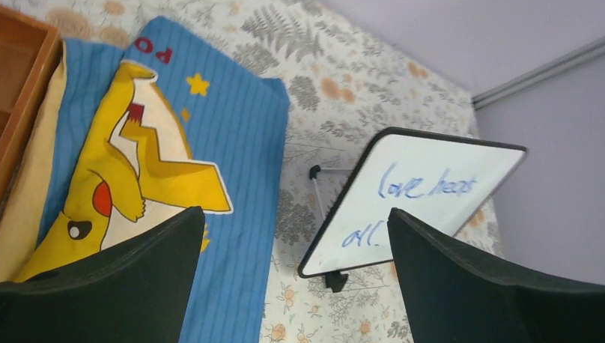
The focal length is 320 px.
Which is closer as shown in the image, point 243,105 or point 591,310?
point 591,310

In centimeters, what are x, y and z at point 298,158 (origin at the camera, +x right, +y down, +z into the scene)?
(-0.6, -1.8, 45.9)

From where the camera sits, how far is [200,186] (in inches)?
13.86

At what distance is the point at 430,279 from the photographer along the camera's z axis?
0.331 feet

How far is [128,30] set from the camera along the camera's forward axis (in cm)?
36.7

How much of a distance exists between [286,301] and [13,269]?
0.851 ft

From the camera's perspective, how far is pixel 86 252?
0.26 metres

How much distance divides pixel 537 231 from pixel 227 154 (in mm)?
749

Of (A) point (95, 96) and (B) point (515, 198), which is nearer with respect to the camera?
(A) point (95, 96)

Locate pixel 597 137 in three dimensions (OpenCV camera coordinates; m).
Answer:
(0.633, -0.073, 0.684)

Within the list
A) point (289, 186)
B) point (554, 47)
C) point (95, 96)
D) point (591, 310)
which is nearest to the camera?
point (591, 310)

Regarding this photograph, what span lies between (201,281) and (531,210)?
0.78 metres

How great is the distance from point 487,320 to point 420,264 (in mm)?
38

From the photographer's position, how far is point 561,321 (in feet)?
0.17

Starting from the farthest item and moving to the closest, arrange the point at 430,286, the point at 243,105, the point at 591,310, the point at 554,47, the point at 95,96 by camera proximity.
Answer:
the point at 554,47, the point at 243,105, the point at 95,96, the point at 430,286, the point at 591,310

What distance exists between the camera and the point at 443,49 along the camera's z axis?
72.8 centimetres

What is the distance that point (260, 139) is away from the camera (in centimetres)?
41.1

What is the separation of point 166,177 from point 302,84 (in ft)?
0.87

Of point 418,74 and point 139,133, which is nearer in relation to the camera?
point 139,133

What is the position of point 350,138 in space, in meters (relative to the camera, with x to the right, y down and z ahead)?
(0.078, -0.055, 0.534)

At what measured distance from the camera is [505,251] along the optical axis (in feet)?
2.59

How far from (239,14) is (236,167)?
0.791ft

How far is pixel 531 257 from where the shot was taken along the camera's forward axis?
0.74 metres
